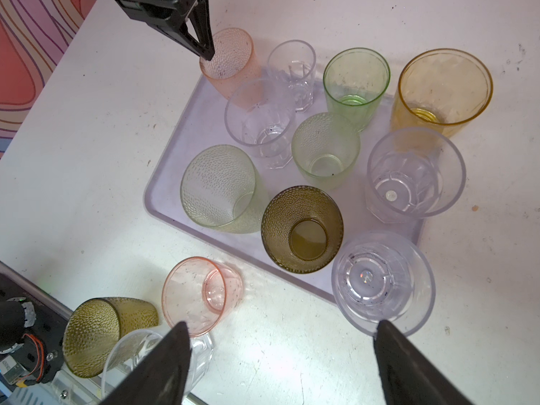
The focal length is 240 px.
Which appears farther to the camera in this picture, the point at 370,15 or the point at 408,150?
the point at 370,15

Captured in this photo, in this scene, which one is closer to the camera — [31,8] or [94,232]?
[94,232]

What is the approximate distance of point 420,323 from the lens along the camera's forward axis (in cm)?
19.0

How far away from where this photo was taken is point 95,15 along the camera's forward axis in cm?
54.0

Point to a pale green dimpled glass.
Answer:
(324, 150)

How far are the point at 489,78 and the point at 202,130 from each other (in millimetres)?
362

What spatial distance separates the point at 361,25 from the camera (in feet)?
1.228

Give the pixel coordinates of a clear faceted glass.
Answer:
(291, 70)

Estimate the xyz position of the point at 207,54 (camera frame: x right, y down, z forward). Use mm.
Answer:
(-80, -177, 308)

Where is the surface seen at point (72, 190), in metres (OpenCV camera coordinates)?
(-0.339, -0.020, 0.430)

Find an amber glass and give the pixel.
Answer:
(443, 91)

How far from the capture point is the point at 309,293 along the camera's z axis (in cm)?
30.1

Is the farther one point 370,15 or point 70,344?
point 370,15

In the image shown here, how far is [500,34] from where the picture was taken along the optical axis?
320 mm

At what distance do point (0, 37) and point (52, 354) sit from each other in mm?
565

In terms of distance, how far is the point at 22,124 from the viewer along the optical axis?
1.655ft

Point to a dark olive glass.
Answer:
[302, 228]

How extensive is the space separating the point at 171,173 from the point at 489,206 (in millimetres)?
433

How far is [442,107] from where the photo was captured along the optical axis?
0.289m

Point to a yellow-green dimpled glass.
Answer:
(220, 189)

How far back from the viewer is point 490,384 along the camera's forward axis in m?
0.240

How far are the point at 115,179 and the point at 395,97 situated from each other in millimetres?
430
